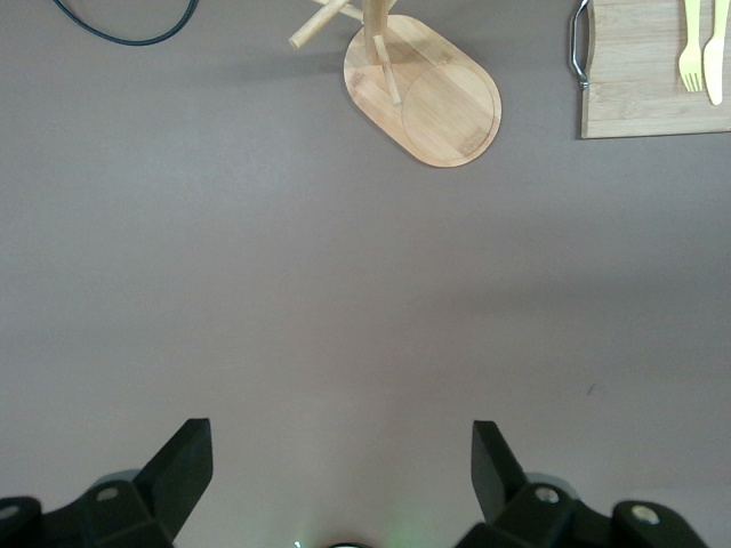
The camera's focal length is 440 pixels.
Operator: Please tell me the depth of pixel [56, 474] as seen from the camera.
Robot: about 0.693 metres
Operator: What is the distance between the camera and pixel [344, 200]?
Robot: about 0.603 metres
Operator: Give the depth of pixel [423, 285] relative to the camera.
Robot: about 0.625 metres
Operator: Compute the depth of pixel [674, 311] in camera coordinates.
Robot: about 0.626 metres
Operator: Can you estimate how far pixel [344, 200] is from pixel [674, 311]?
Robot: about 0.494 metres
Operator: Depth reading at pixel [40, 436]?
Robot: about 0.680 metres
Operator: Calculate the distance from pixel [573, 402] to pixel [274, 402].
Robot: about 0.447 metres
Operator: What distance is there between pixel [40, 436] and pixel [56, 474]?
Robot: about 0.067 metres
